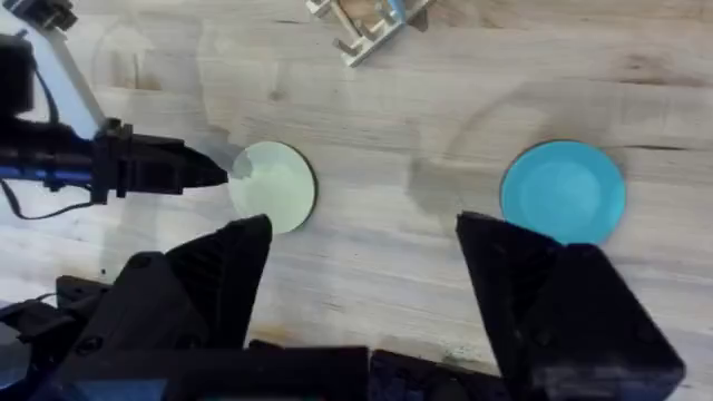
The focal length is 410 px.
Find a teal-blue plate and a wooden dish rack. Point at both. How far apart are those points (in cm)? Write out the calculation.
Teal-blue plate: at (563, 192), depth ≈ 41.5 cm
Wooden dish rack: at (359, 26), depth ≈ 43.9 cm
Offset across the image ≈ 27.4 cm
Depth offset = 43.9 − 41.5 = 2.4 cm
Straight-line distance = √(offset across the image² + depth offset²) = √(27.4² + 2.4²) = 27.5 cm
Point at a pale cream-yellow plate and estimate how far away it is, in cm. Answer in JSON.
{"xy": [274, 185], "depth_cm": 50.6}
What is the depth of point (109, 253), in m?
0.596
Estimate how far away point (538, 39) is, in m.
0.403
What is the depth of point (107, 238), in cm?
59.2
